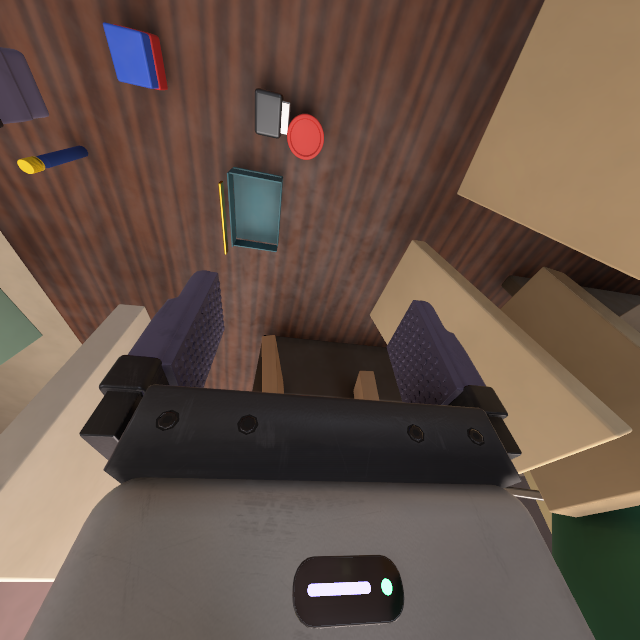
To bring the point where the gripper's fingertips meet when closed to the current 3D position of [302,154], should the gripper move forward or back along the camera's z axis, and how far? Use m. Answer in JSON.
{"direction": "forward", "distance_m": 0.312}

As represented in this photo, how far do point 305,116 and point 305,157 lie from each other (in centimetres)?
5.7

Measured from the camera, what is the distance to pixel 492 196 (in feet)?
1.094

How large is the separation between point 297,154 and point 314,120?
57mm

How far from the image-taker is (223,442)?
2.16 inches

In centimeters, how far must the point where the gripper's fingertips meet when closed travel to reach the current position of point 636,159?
32.4

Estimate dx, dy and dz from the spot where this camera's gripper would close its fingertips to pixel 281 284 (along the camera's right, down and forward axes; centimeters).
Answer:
(-10.6, -9.8, 56.3)

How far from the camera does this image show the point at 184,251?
0.618 meters

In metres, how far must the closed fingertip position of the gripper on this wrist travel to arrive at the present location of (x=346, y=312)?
0.649

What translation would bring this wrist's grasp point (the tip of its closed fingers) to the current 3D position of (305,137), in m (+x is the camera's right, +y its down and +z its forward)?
(-0.022, -0.314, 0.296)

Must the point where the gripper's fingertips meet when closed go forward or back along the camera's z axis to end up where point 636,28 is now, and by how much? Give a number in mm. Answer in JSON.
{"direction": "forward", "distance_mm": 74}

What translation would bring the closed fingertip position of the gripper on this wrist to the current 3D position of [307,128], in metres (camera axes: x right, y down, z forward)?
(-0.019, -0.323, 0.287)

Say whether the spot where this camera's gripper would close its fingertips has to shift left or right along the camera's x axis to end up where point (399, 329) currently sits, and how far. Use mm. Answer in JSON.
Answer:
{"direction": "right", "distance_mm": 47}

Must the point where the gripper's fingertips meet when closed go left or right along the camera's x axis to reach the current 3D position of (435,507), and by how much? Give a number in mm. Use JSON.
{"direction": "right", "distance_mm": 28}

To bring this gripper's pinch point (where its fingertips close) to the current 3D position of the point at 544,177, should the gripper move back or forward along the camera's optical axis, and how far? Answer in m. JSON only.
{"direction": "forward", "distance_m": 0.146}

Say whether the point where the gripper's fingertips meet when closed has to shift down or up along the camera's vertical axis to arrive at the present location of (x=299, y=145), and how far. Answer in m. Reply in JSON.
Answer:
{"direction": "up", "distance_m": 0.306}

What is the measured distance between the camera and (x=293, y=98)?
0.428 m

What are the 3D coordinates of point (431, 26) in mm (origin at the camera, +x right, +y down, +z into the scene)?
(171, -449, 376)

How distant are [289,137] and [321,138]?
5.5 centimetres

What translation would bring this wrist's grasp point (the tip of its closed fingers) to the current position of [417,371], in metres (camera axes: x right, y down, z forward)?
(0.048, 0.026, -0.018)
